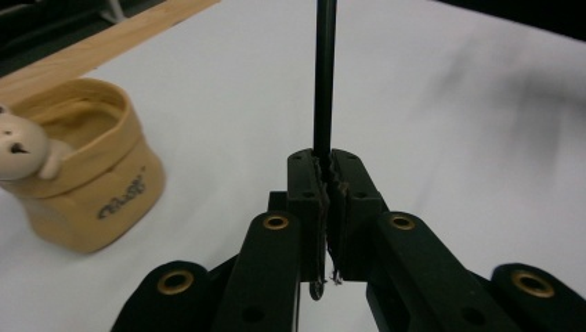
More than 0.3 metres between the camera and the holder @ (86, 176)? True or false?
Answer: false
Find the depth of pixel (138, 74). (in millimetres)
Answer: 314 millimetres
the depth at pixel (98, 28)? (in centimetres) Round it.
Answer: 148 centimetres
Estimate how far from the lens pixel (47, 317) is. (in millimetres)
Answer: 170 millimetres
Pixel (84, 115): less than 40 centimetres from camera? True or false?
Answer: true
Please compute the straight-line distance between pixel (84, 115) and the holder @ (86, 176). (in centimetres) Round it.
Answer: 6 centimetres
